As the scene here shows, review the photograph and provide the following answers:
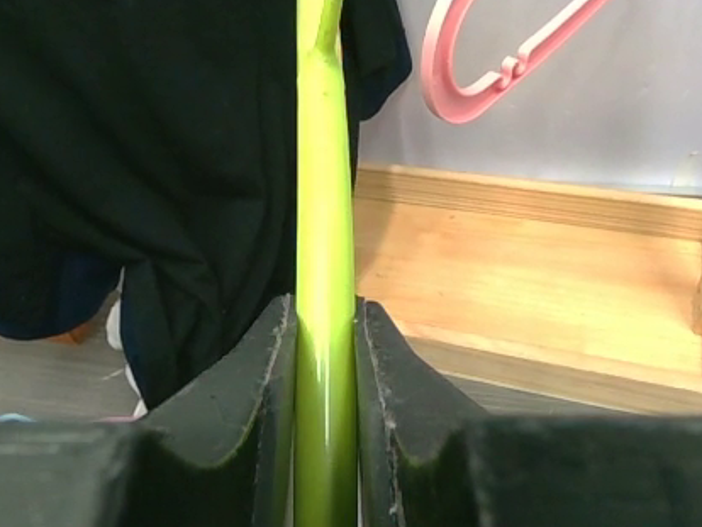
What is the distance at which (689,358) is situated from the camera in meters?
0.620

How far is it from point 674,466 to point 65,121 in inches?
19.61

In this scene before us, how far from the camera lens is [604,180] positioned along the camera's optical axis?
82.2 cm

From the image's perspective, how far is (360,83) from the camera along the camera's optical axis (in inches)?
25.28

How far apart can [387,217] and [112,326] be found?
1.096ft

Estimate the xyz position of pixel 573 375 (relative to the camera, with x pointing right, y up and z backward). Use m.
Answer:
(0.193, -0.096, -0.585)

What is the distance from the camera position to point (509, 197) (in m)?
0.757

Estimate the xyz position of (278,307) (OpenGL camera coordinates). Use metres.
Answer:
(-0.015, -0.009, -0.137)

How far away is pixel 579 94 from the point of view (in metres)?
0.740

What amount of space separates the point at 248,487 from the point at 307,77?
116 mm

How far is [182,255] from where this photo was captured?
1.746 ft

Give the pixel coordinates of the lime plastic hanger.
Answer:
[323,124]

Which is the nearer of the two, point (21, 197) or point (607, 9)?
point (21, 197)

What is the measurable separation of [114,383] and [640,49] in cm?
64.8

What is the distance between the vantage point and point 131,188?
1.690 feet

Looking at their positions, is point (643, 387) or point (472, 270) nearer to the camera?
point (643, 387)

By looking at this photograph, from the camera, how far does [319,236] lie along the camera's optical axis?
13.5cm

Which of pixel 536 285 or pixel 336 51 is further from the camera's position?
pixel 536 285
